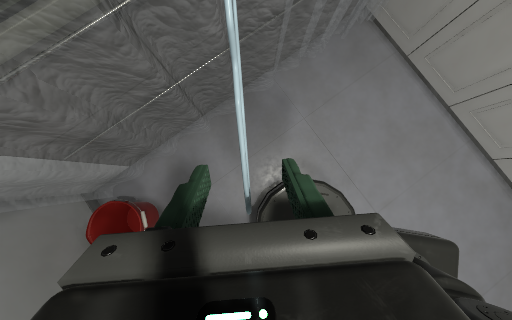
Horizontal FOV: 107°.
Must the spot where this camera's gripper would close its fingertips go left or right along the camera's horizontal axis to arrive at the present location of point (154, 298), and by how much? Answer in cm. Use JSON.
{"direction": "left", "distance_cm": 1.8}

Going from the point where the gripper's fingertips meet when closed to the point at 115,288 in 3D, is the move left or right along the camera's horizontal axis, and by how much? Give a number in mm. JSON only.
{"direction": "left", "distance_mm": 31}

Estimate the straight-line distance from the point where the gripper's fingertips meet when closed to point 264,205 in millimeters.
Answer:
900

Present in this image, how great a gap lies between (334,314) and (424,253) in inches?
20.19

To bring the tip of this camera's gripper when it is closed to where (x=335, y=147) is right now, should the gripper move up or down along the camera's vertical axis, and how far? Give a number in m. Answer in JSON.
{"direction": "up", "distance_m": 0.096}

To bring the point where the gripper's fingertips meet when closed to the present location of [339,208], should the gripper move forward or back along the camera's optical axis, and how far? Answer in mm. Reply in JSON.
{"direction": "forward", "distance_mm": 864}

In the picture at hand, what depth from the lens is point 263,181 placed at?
128.5cm

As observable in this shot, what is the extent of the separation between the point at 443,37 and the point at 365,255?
1628 millimetres

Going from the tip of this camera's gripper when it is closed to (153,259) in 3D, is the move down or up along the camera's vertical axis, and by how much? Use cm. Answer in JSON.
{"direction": "down", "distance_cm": 2.2}

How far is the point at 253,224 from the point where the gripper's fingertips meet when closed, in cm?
9.1

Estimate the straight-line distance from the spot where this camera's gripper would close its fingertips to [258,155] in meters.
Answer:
1.138

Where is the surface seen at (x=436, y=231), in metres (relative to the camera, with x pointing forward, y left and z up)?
(1.267, -1.195, -0.473)

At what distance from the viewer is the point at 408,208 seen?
1.279m

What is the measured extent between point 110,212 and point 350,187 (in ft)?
4.896

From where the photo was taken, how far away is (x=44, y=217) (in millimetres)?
926

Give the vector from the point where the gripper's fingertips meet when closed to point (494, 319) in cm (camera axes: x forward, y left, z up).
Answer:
(5.7, -28.4, -17.4)

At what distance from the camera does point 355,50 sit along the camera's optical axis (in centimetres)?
137.5

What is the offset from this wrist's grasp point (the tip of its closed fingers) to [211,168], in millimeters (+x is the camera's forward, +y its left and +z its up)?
(1126, 291, -47)

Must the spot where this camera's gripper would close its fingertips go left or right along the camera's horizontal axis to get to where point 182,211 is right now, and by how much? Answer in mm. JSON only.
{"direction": "left", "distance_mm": 32}

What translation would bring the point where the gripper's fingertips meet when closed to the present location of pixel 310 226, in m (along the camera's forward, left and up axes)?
(-0.092, -0.029, -0.015)
